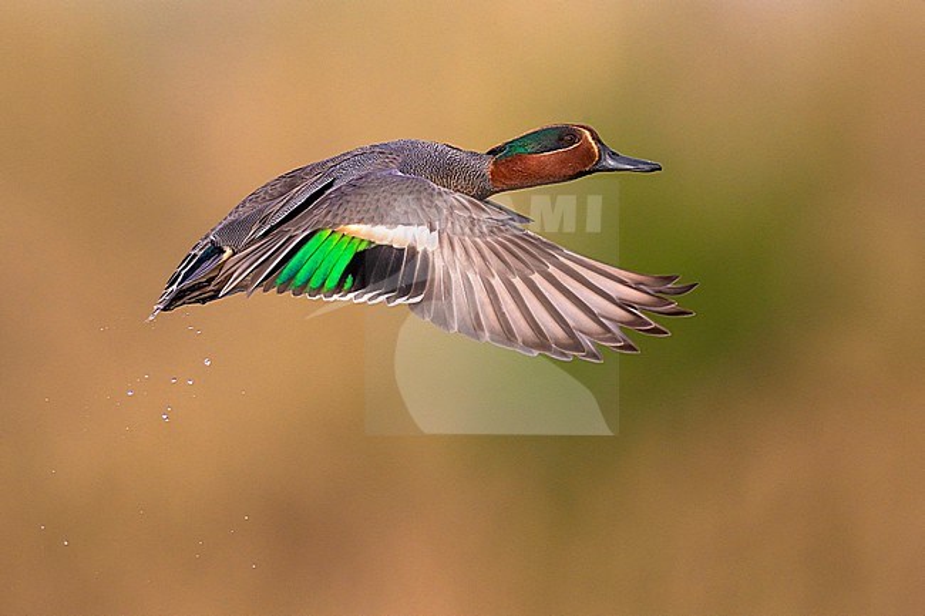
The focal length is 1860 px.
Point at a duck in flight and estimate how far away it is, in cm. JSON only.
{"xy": [437, 243], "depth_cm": 122.8}
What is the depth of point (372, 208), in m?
1.233
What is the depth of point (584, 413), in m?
1.752
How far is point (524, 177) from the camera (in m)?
1.327
